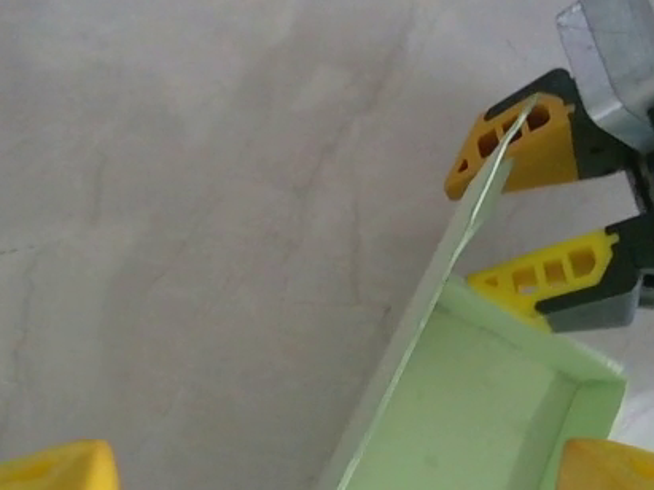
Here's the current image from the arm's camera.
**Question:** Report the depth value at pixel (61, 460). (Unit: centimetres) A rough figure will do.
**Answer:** Approx. 8 cm

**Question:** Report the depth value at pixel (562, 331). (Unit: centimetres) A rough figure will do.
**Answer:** Approx. 26 cm

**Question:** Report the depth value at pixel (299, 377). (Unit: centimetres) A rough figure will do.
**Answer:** Approx. 33 cm

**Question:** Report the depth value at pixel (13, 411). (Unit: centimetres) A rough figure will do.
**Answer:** Approx. 30 cm

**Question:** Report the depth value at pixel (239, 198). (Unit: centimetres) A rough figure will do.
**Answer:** Approx. 35 cm

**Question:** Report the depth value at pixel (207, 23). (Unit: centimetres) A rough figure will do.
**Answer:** Approx. 37 cm

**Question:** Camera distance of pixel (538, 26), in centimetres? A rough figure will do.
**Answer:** Approx. 41 cm

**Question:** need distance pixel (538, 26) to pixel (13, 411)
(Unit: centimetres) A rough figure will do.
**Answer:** Approx. 38 cm

